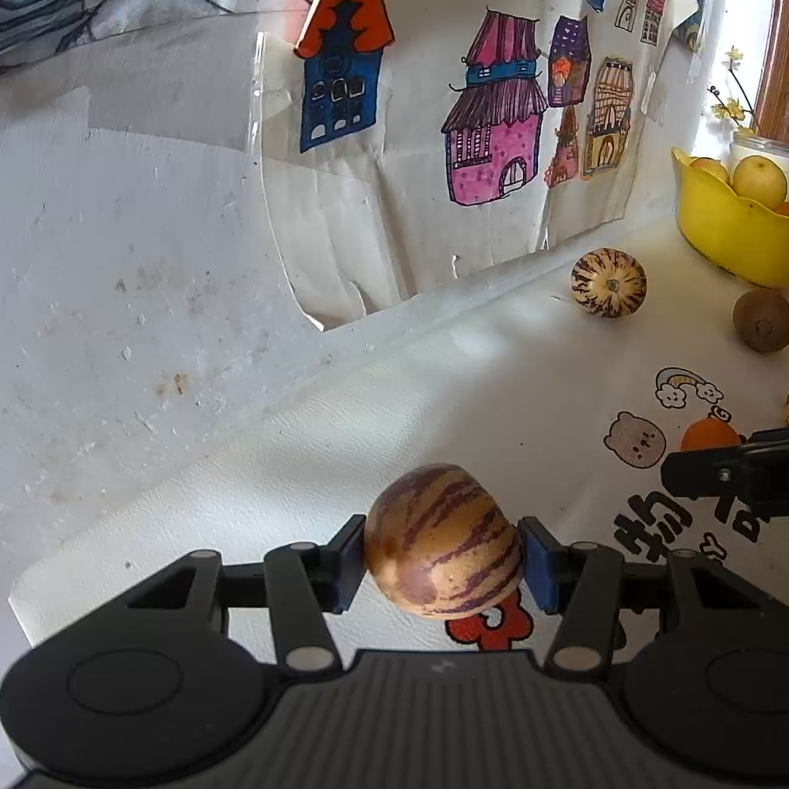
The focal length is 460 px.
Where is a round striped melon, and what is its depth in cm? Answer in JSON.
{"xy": [440, 549], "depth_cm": 11.9}
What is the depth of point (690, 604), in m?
0.071
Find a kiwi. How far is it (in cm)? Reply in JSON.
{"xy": [762, 316], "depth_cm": 28.2}
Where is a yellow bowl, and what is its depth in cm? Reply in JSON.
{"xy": [769, 249], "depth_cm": 34.4}
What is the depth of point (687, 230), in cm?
42.1
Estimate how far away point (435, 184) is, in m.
0.202
